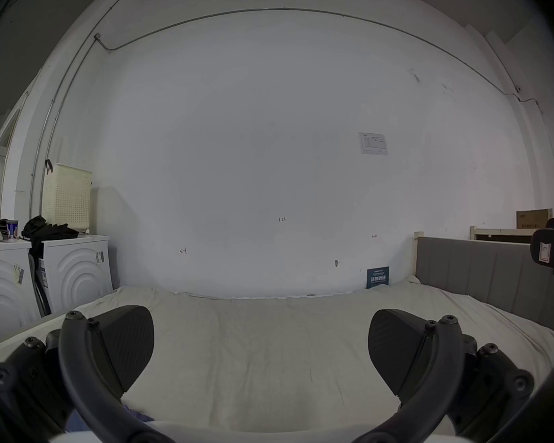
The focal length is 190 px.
**Which is nearer in depth, point x=198, y=365 or point x=178, y=298?**
Point x=198, y=365

**Tell me the distance from the viewpoint to point x=141, y=112. (in cm)**
113.0 centimetres

**Would you say point x=381, y=69 lies more than 59 centimetres from where the camera is? Write 1 for yes and 0 for no.**
1

